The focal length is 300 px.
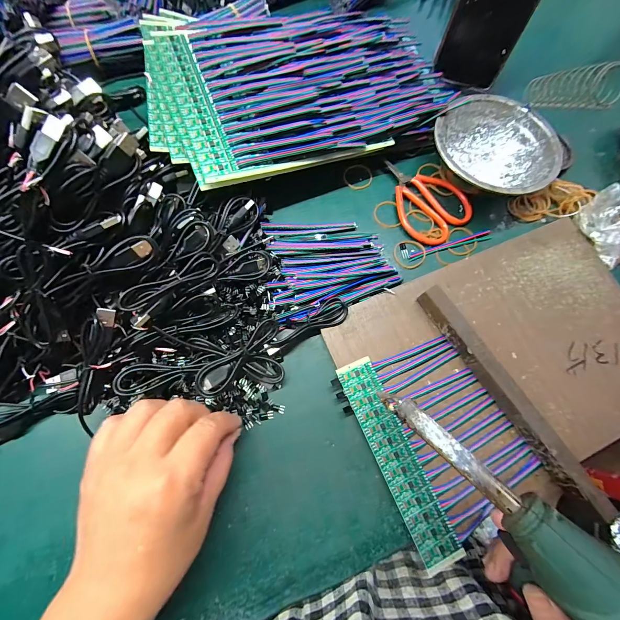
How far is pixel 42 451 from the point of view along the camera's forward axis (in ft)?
0.798

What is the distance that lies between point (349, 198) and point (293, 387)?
21.1 cm

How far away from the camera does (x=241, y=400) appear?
25.2 centimetres

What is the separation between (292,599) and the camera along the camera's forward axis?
0.720 ft

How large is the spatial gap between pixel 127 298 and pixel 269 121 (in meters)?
0.208

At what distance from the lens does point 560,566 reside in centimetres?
15.1

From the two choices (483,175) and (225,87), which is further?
(483,175)

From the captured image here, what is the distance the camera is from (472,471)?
0.599 ft

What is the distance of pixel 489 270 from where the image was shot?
0.994ft

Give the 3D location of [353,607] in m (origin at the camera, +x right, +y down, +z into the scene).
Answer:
(0.029, 0.197, 0.197)

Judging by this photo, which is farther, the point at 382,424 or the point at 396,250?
the point at 396,250

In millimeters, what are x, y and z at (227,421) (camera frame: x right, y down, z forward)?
(-58, 78, 208)

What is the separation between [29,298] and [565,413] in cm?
43.4

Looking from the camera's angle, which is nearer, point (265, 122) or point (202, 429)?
point (202, 429)

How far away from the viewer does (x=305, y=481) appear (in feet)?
0.798

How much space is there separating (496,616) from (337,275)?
267 mm

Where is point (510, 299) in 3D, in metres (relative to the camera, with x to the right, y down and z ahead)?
(0.198, -0.010, 0.294)

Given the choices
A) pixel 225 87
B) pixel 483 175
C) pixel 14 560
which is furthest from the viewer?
pixel 483 175

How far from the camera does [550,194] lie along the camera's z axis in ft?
1.117

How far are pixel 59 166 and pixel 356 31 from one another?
12.95 inches

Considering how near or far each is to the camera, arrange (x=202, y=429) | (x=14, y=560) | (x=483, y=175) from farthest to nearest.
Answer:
(x=483, y=175)
(x=14, y=560)
(x=202, y=429)

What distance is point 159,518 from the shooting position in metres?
0.158

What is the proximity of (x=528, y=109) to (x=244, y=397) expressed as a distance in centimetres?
42.2
